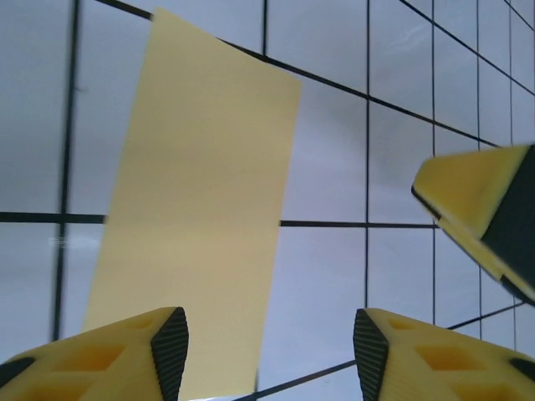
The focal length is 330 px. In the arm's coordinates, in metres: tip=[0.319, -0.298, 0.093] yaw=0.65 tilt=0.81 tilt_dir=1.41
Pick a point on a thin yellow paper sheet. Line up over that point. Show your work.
Thin yellow paper sheet: pixel (190, 241)
Going straight down, the gripper lands at: (164, 280)
Error right in the image ≈ 0.013 m
Error up in the image ≈ 0.019 m
Image right, in the arm's axes = (cos(yaw), sin(yaw)) = (cos(0.65), sin(0.65)) = (0.796, 0.605)
Image up, in the arm's axes = (-sin(yaw), cos(yaw)) = (-0.605, 0.796)
Move = error right · image right + error up · image up = 0.013 · (0.796, 0.605) + 0.019 · (-0.605, 0.796) = (-0.001, 0.023) m
Target = tip + move = (0.319, -0.298) + (-0.001, 0.023) = (0.318, -0.275) m
Distance to move = √((-0.001)² + 0.023²) = 0.023 m
Already lined up (within 0.02 m)? 0.023 ≥ 0.02, so no
